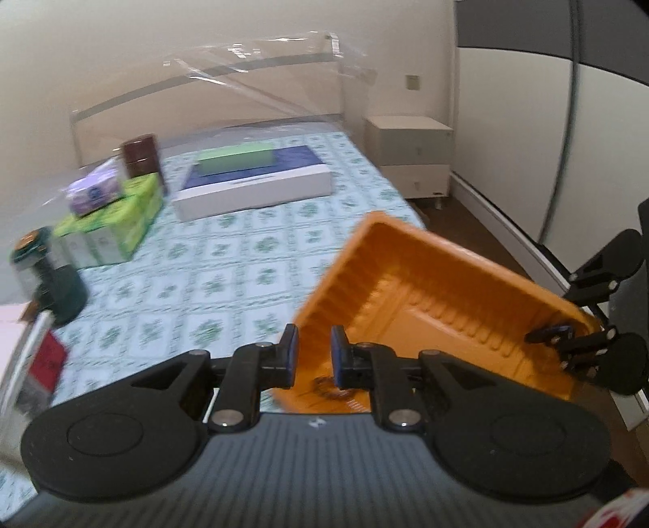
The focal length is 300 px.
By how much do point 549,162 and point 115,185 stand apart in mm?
1417

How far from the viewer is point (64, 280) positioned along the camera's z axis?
0.39 m

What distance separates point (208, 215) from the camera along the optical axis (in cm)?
61.4

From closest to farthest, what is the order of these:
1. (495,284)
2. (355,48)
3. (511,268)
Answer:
(495,284) < (511,268) < (355,48)

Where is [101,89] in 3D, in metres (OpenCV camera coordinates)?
(-1.196, -0.931, 1.159)

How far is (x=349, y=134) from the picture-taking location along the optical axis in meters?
1.52

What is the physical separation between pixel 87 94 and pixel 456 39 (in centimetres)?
209.3

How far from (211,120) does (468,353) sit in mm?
1523

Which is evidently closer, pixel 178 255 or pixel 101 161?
pixel 178 255

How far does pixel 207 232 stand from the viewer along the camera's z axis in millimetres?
564

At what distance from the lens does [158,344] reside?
1.172 ft

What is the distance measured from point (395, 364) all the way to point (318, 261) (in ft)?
1.28

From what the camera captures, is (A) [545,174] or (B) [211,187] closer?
(B) [211,187]

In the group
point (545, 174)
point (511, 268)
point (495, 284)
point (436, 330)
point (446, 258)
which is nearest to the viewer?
point (495, 284)

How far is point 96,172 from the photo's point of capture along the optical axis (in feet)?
1.73

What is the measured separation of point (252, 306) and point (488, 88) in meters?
1.48

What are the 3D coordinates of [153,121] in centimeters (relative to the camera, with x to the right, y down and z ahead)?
(-86.1, -72.2, 131.2)

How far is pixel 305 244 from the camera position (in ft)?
1.70

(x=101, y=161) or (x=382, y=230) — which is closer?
(x=382, y=230)

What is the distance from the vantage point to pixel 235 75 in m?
1.26

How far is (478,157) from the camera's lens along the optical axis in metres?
1.40

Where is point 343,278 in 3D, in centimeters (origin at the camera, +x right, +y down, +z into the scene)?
(2.6, 2.0, 29.7)

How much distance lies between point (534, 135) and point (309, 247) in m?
1.11
